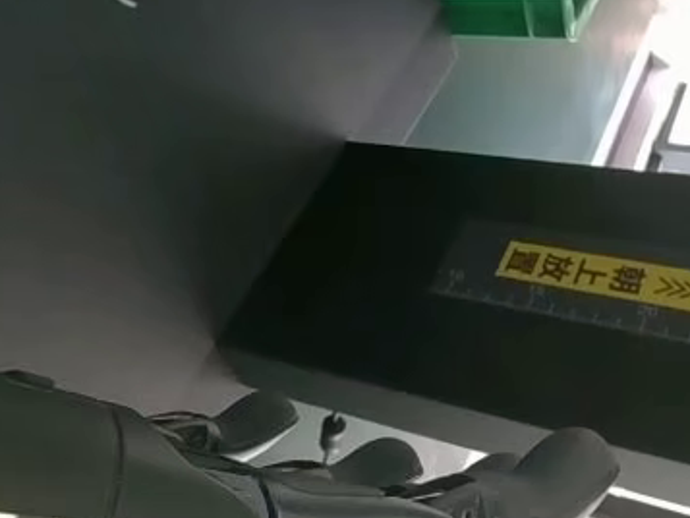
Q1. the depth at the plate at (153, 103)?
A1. 343 millimetres

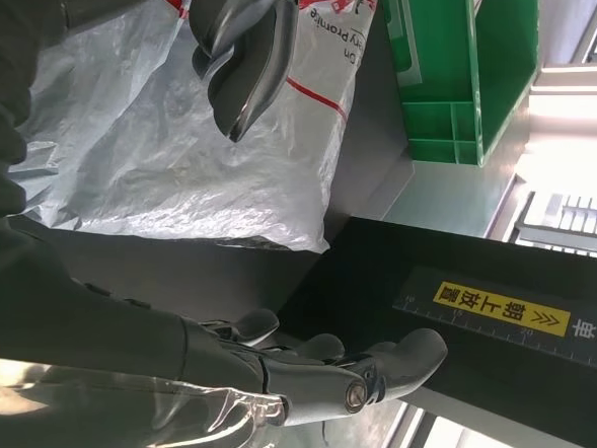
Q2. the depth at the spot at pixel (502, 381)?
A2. 261 millimetres

